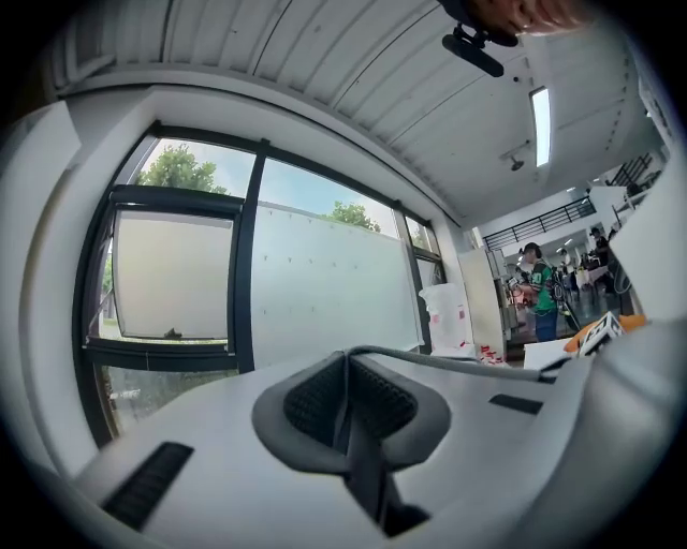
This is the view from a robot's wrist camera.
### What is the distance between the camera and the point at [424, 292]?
115.4 centimeters

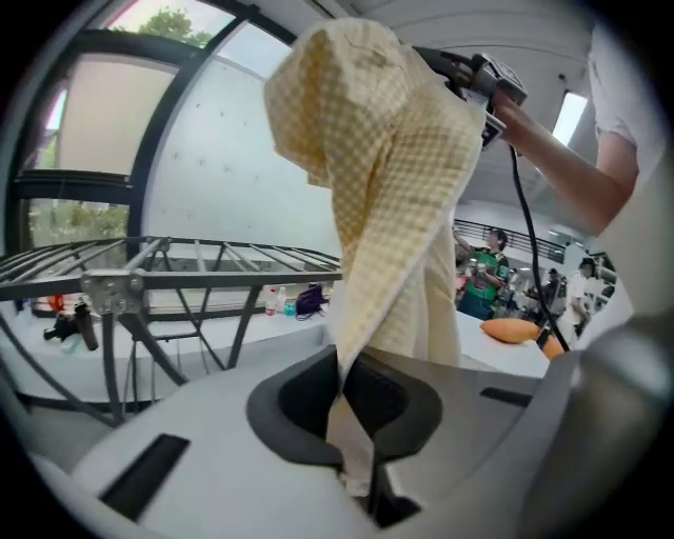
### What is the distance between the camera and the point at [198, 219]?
67.8 centimeters

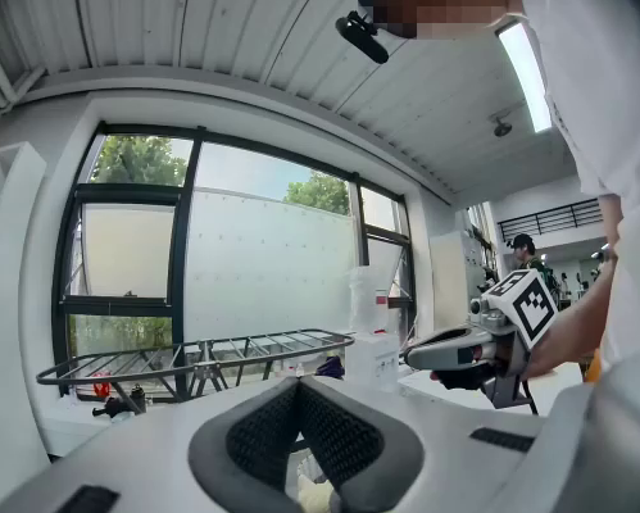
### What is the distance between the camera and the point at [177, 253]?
106.7 centimeters

